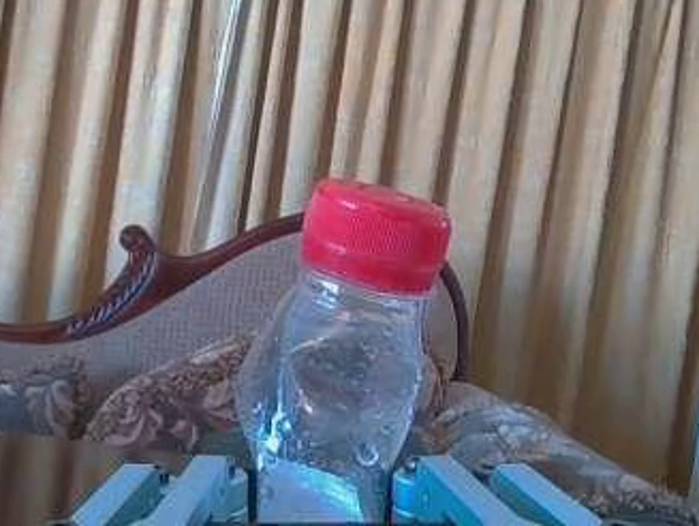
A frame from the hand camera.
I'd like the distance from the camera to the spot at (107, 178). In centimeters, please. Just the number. 238.8
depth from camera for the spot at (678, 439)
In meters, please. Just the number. 2.727
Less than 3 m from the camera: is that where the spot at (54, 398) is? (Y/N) Y
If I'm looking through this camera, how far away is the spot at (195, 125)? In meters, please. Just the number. 2.412
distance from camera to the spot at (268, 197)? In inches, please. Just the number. 98.4
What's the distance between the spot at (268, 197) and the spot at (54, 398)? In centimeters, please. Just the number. 103.3
